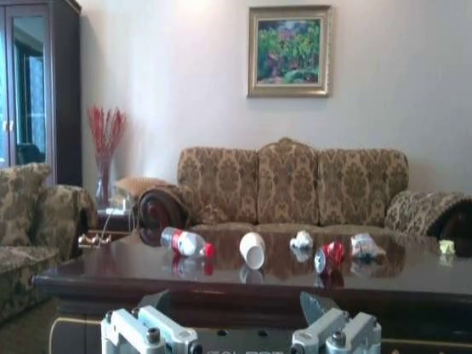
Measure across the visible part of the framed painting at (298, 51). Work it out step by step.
True size ≈ 83.7 cm
Edge pixels: (248, 51), (331, 51)
Size in pixels = 331 - 248 = 83 px
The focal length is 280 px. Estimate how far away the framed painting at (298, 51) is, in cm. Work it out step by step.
Distance = focal length × true size / size in pixels = 280 × 83.7 / 83 = 282.4 cm
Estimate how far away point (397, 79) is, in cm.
275.4
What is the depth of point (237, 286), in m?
0.731
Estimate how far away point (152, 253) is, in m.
1.021
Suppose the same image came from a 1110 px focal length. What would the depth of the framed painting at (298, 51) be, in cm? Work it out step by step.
Distance = focal length × true size / size in pixels = 1110 × 83.7 / 83 = 1119.4 cm
